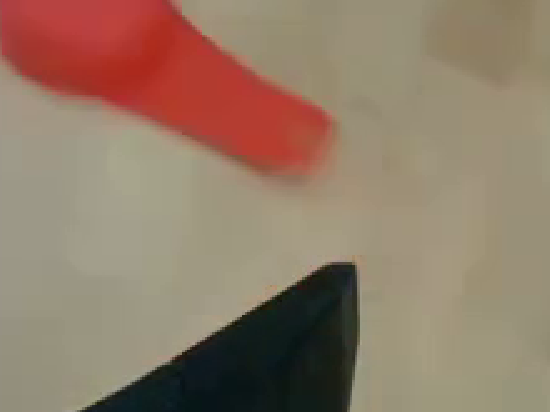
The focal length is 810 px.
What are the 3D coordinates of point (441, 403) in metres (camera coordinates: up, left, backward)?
(-0.074, -0.062, -0.302)

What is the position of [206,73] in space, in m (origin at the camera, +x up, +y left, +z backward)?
(0.051, 0.025, -0.322)

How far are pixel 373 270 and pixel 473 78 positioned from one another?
101mm

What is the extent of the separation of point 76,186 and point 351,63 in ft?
0.38

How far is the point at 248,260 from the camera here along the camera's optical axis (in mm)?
307

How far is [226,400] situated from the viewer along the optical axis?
72 mm

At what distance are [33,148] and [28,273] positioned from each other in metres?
0.04

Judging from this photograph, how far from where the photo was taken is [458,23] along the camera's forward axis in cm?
35.7

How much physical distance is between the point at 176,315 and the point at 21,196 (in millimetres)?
66

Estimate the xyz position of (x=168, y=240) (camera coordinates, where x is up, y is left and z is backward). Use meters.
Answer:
(-0.012, 0.035, -0.305)

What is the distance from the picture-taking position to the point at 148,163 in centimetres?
31.3

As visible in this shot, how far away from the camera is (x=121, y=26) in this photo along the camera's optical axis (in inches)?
11.87

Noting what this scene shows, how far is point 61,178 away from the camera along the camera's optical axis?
306 mm

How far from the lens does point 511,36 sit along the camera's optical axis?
0.36 metres

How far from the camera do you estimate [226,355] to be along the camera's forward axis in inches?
3.17

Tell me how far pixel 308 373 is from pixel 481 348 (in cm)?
24.0

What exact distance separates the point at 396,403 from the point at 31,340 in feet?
0.41

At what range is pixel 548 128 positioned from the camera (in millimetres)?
348
